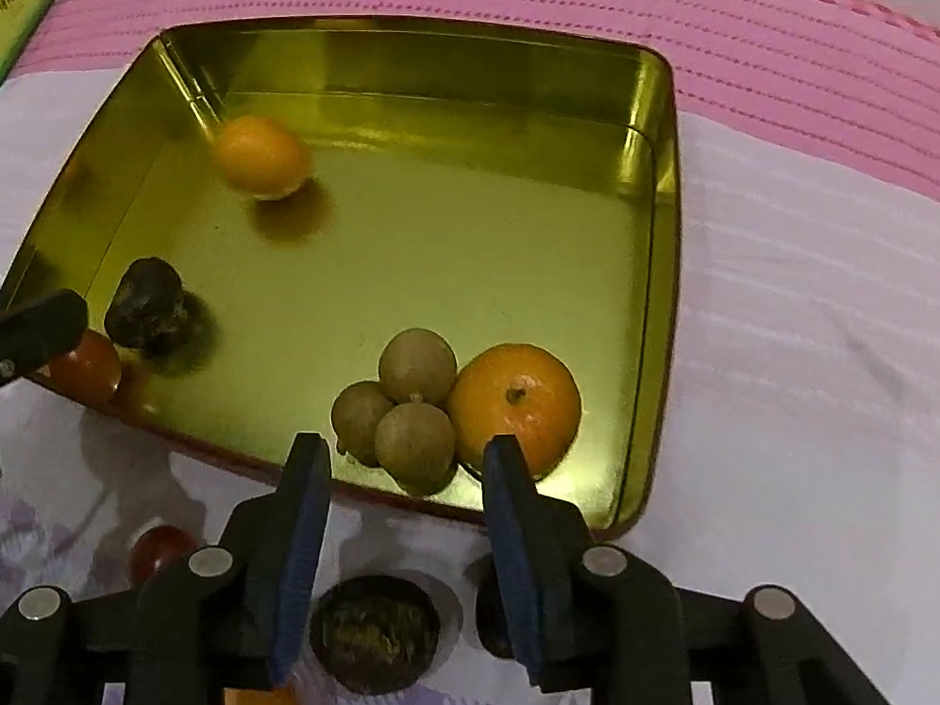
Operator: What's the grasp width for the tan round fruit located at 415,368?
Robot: 0.023m
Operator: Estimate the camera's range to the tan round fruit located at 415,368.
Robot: 0.165m
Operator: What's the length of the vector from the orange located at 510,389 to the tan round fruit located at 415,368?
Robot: 0.027m
